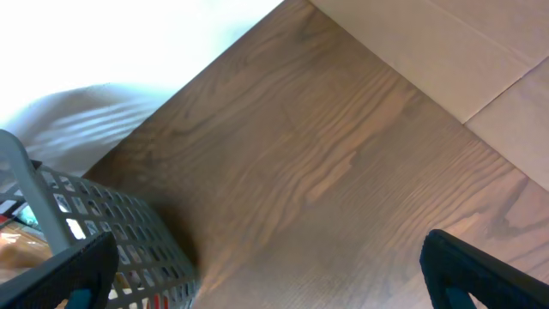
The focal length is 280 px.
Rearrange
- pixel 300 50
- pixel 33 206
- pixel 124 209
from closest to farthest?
pixel 33 206 < pixel 124 209 < pixel 300 50

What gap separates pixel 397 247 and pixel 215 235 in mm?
301

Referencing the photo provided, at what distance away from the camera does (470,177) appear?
1.410 feet

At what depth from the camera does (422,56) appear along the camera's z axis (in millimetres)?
414

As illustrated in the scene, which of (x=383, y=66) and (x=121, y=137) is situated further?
(x=121, y=137)

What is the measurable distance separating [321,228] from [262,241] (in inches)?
3.98

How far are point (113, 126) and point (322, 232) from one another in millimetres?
440

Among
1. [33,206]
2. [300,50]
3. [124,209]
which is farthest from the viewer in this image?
[300,50]

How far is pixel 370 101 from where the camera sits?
0.492 m

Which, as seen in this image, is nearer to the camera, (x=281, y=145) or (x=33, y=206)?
(x=33, y=206)

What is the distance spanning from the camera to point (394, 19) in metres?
0.408

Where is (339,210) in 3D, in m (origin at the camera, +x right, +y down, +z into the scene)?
(0.111, 0.095, 0.459)

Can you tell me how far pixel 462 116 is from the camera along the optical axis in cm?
43.6

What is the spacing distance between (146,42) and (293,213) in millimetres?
371

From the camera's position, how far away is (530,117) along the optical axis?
13.41 inches

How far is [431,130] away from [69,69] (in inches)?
22.25

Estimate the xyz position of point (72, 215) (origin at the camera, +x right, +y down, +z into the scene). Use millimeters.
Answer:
(-212, 66, 292)

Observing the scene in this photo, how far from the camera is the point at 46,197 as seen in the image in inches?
9.80

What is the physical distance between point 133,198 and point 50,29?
0.270 metres

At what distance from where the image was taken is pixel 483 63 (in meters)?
0.340

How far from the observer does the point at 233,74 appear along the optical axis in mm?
566

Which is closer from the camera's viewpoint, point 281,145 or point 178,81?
point 281,145

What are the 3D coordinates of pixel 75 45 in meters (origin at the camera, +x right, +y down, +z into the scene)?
(-0.270, -0.148, 0.379)
